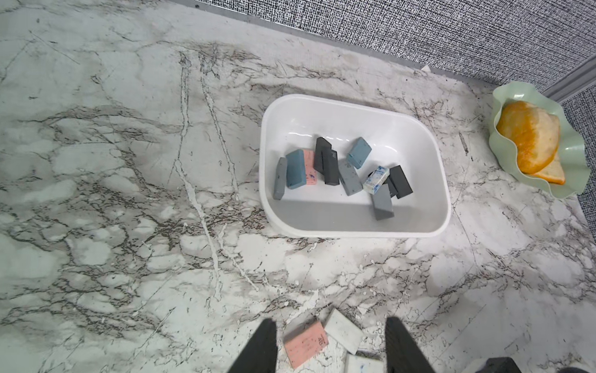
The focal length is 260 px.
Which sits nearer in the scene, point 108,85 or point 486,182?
point 108,85

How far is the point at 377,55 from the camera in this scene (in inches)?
18.13

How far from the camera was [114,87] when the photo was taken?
328 millimetres

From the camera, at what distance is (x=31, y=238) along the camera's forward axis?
26.6 centimetres

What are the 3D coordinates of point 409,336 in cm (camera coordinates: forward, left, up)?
(8.0, -3.5, -4.4)

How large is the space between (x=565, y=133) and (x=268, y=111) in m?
0.577

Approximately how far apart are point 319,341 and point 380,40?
0.471 metres

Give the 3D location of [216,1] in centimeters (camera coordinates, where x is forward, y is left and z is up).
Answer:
(42.0, 12.4, 26.9)

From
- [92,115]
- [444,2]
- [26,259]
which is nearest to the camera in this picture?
[26,259]

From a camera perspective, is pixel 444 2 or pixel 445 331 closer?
pixel 445 331

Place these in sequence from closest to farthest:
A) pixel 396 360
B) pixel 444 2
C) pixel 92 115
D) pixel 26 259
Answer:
pixel 396 360 → pixel 26 259 → pixel 92 115 → pixel 444 2

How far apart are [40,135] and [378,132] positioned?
0.384m

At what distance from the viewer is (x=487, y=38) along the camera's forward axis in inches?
18.59

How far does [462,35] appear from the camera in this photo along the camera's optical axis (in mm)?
469

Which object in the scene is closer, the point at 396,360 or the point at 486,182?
the point at 396,360

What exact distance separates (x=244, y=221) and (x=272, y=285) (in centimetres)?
7.3

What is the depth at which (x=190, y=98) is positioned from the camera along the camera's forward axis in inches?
13.67

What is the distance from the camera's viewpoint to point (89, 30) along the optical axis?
0.344 m

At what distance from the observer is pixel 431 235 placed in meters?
0.293

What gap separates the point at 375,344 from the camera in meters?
0.304

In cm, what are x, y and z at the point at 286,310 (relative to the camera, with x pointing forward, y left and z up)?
(29.5, 1.0, -12.6)

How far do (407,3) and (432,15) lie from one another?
56mm

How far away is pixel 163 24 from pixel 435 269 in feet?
1.587
